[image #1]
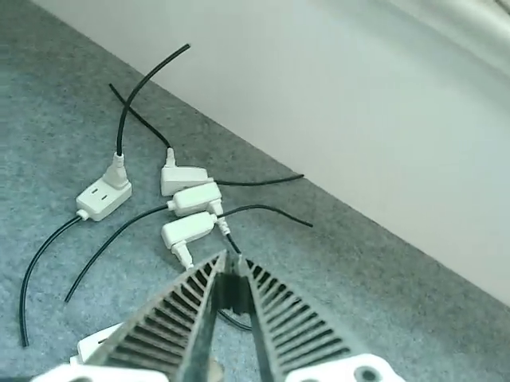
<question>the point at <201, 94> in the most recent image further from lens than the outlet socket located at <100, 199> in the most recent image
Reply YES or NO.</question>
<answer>YES</answer>
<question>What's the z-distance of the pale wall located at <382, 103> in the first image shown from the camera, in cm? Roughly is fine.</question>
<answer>36 centimetres</answer>
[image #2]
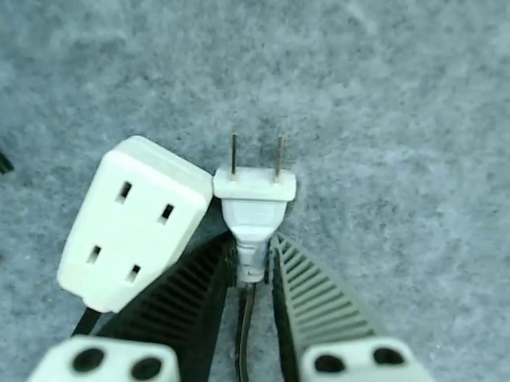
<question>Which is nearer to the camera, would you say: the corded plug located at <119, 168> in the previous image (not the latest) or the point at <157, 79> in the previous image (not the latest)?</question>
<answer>The corded plug located at <119, 168> in the previous image (not the latest)</answer>
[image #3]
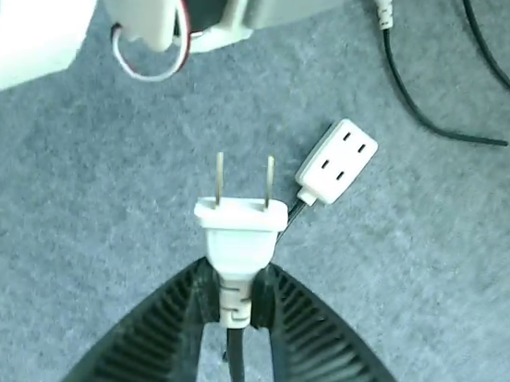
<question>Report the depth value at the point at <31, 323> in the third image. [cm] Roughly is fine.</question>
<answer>26 centimetres</answer>
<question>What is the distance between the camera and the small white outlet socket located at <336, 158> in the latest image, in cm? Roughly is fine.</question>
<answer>25 centimetres</answer>
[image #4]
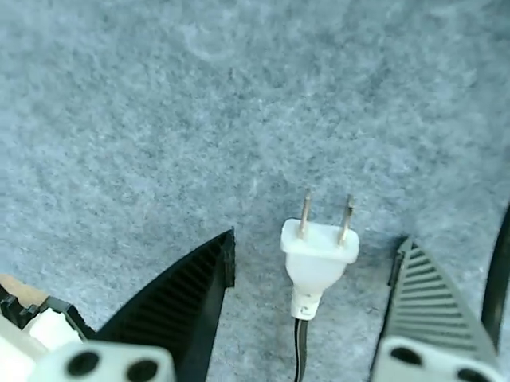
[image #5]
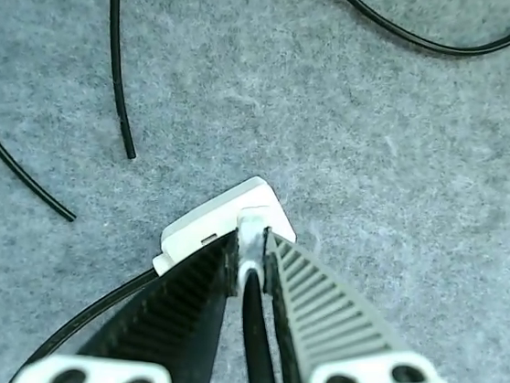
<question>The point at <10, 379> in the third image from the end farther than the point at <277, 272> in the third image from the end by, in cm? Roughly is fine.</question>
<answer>14 centimetres</answer>
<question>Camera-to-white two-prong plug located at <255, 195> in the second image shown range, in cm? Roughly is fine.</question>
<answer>11 centimetres</answer>
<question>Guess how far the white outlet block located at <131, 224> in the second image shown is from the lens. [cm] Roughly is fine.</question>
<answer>10 centimetres</answer>
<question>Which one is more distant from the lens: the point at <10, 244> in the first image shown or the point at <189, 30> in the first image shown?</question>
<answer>The point at <189, 30> in the first image shown</answer>
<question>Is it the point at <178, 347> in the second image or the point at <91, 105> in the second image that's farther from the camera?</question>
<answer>The point at <91, 105> in the second image</answer>
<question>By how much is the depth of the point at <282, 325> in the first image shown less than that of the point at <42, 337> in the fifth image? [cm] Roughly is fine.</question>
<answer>8 centimetres</answer>
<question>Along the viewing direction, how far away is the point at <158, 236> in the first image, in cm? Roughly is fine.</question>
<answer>37 centimetres</answer>
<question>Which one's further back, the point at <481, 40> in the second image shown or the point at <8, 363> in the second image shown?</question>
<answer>The point at <8, 363> in the second image shown</answer>
